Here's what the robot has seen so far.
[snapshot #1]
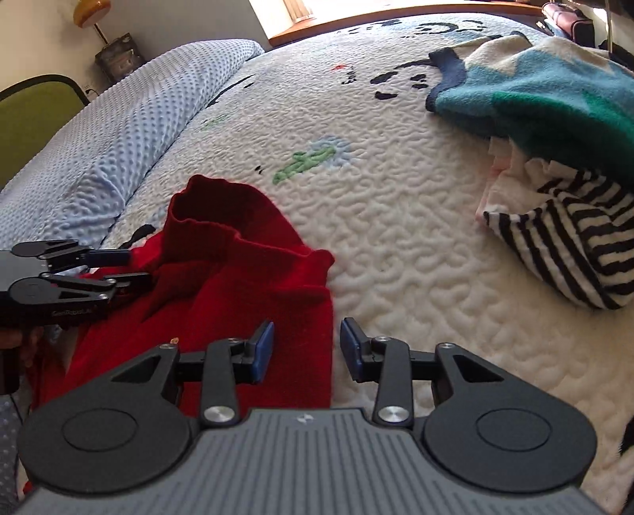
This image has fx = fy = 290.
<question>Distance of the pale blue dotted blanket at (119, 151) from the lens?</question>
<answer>approx. 42.5 centimetres</answer>
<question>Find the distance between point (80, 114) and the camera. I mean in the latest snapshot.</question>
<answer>approx. 74.4 centimetres</answer>
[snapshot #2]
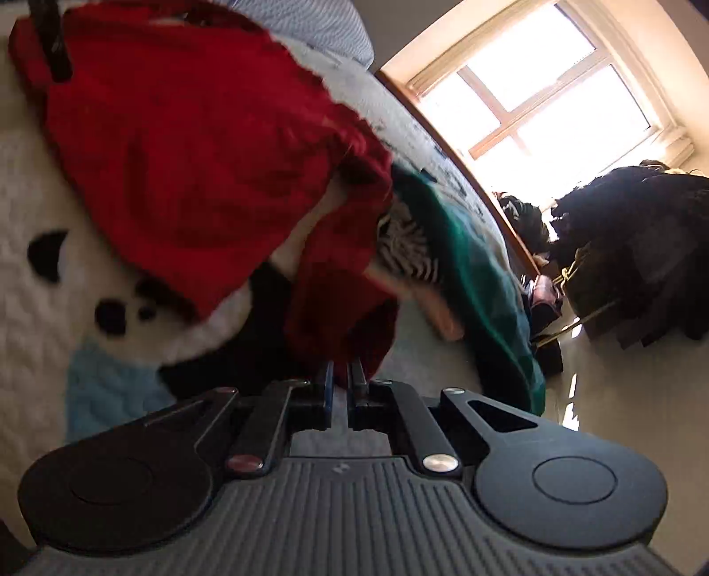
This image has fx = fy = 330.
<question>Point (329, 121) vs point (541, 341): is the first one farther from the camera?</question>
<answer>no</answer>
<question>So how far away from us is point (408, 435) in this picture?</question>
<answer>approx. 6.7 centimetres</answer>
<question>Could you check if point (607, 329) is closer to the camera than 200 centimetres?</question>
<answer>yes</answer>
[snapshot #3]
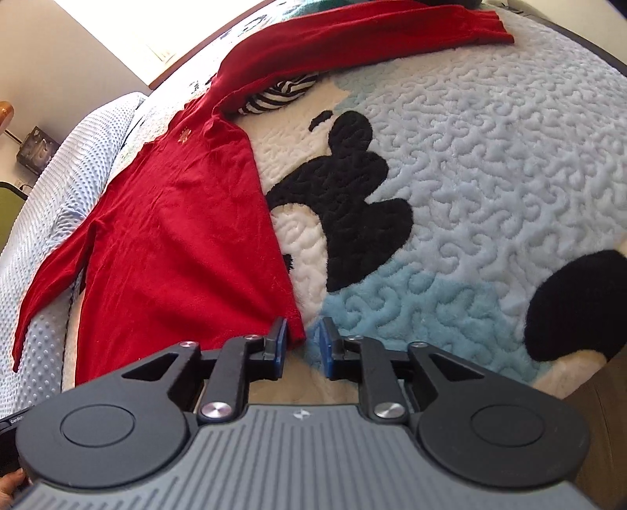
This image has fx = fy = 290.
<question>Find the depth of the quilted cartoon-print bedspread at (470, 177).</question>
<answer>approx. 16.2 centimetres</answer>
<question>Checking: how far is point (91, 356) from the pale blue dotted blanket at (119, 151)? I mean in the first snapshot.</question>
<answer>approx. 40.1 centimetres</answer>
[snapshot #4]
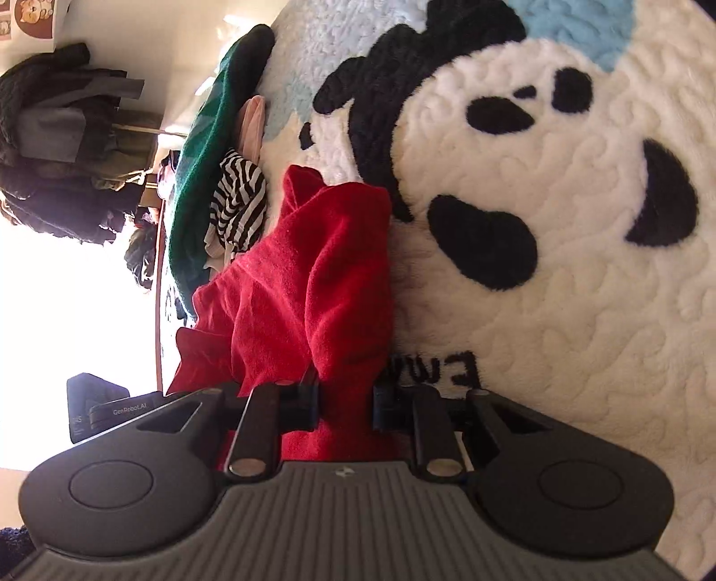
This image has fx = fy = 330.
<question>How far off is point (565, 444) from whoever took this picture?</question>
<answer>approx. 5.3 centimetres</answer>
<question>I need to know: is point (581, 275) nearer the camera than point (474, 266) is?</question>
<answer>yes</answer>
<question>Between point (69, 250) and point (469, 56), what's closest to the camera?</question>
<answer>point (469, 56)</answer>
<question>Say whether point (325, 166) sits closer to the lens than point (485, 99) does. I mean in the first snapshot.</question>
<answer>no</answer>
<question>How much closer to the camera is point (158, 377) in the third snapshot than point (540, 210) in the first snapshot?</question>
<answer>6.3 centimetres</answer>
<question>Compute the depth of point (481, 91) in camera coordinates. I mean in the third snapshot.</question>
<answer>approx. 18.3 centimetres</answer>
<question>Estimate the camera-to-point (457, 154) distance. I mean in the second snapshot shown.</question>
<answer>approx. 165.2 centimetres</answer>
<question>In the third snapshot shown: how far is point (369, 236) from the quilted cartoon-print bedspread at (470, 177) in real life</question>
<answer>approx. 8.0 centimetres</answer>
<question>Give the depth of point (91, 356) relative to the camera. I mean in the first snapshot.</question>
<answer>approx. 18.3 centimetres</answer>
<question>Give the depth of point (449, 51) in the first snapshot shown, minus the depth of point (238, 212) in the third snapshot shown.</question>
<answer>7.5 centimetres</answer>
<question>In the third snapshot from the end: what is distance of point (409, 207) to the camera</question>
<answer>approx. 39.9 centimetres</answer>
